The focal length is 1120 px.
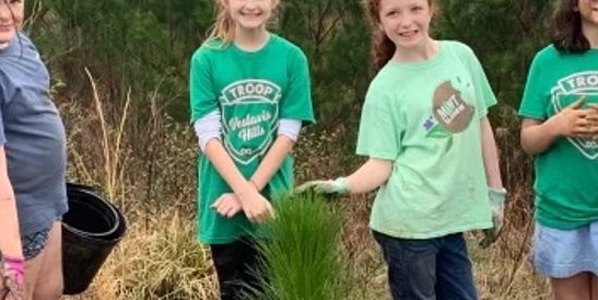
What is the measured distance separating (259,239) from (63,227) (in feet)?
1.82

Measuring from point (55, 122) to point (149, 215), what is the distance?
2850 millimetres

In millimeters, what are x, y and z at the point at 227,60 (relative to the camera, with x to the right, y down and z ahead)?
(-215, -272, 3454)

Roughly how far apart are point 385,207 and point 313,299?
43 cm

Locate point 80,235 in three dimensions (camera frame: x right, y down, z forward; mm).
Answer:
(-602, 238, 3150)

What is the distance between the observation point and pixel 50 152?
3054 millimetres

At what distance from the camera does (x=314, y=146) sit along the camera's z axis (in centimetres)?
731

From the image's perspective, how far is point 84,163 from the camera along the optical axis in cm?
662

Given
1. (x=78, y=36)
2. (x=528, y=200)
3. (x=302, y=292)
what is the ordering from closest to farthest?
1. (x=302, y=292)
2. (x=528, y=200)
3. (x=78, y=36)

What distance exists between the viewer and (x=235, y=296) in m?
3.55

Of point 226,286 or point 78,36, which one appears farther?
point 78,36

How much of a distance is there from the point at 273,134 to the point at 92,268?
684mm

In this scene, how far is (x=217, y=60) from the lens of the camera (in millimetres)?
3457

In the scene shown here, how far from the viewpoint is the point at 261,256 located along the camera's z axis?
3358 mm

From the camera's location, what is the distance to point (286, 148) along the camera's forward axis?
136 inches

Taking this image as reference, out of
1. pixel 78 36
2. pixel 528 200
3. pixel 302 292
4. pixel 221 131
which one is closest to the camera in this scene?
pixel 302 292

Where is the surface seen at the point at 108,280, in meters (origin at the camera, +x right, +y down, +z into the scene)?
(-0.83, 0.57, 4.95)

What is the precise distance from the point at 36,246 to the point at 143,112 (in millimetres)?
4988

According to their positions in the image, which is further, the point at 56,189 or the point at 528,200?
the point at 528,200

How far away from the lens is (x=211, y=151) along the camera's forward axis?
3.38m

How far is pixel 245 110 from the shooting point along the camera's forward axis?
3452 mm

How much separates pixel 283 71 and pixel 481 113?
0.63m
